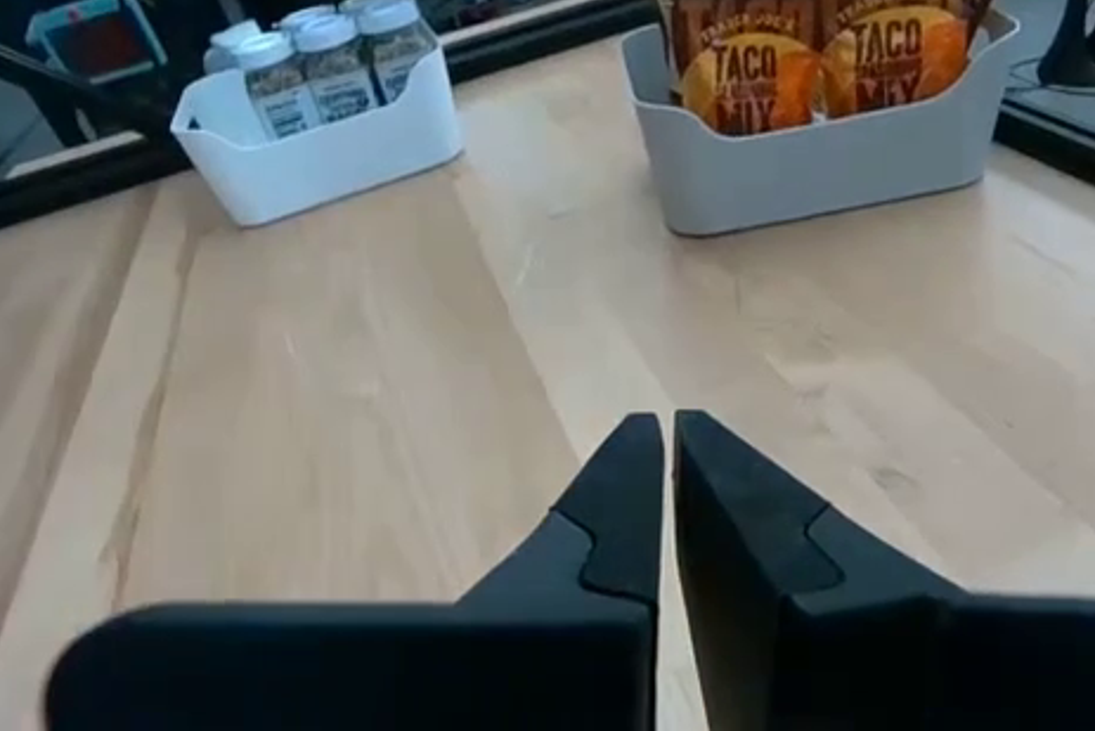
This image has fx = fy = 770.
If a tool sweeps the taco mix packet near (824, 41) rightward in the camera image, does the taco mix packet near (824, 41) get closer to the jar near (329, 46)?
A: yes
B: no
=> B: no
Sweeping a sheet leftward across the whole view, which ends up covered first: the jar or the taco mix packet near (824, 41)?
A: the jar
B: the taco mix packet
=> B: the taco mix packet
